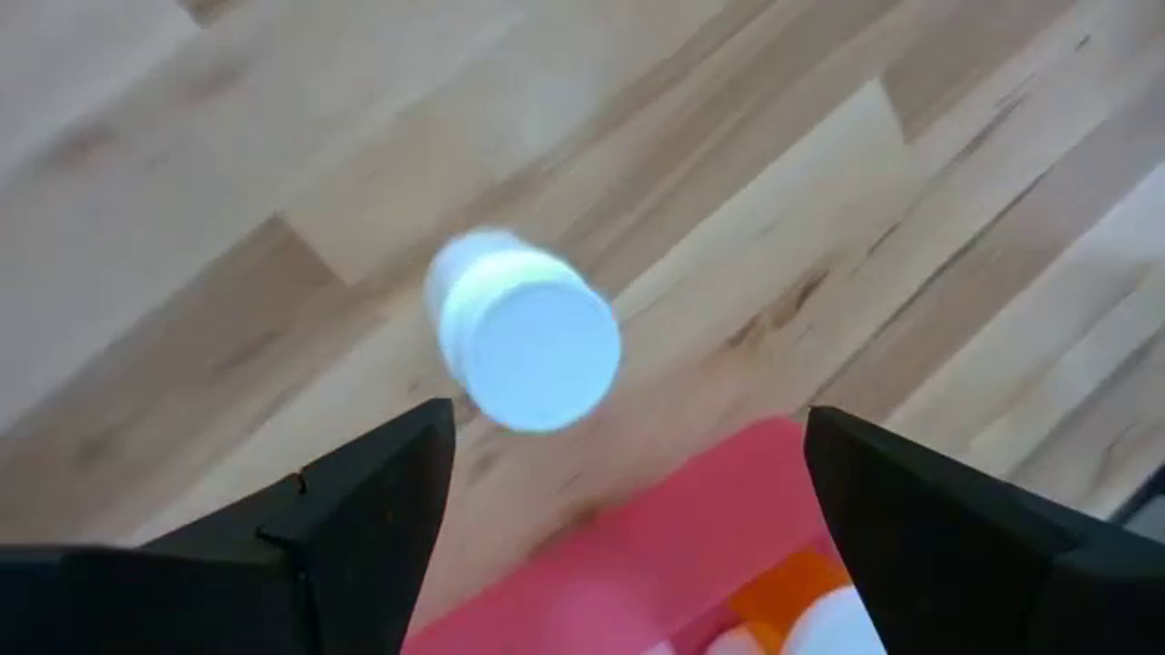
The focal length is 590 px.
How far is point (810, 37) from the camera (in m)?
0.206
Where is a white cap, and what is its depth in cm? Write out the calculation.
Location: (528, 328)
Edge pixels: (460, 382), (577, 273)
Size in the image = √((577 - 460)² + (382 - 273)²) = 160 px
True size ≈ 3.5 cm
Depth = focal length × true size / size in the image = 590 × 3.5 / 160 = 12.9 cm
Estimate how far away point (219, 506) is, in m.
0.181
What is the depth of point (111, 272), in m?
0.157
